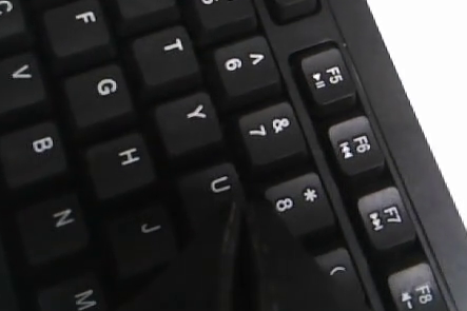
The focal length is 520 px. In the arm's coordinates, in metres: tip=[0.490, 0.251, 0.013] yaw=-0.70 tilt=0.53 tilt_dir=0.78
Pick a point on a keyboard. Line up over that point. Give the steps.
Keyboard: pixel (129, 60)
Where the gripper would land: (240, 263)
Offset right in the image: about -0.030 m
Offset up in the image: about 0.049 m
Image right, in the arm's axes = (cos(yaw), sin(yaw)) = (cos(-0.70), sin(-0.70)) = (0.765, -0.644)
Image up, in the arm's axes = (-sin(yaw), cos(yaw)) = (0.644, 0.765)
Move = offset right * image right + offset up * image up = -0.030 * (0.765, -0.644) + 0.049 * (0.644, 0.765) = (0.009, 0.057) m
Target = tip + move = (0.490, 0.251) + (0.009, 0.057) = (0.499, 0.308) m
Length of the move = sqrt(0.009^2 + 0.057^2) = 0.058 m
Already lined up (within 0.02 m)? 0.058 >= 0.02, so no
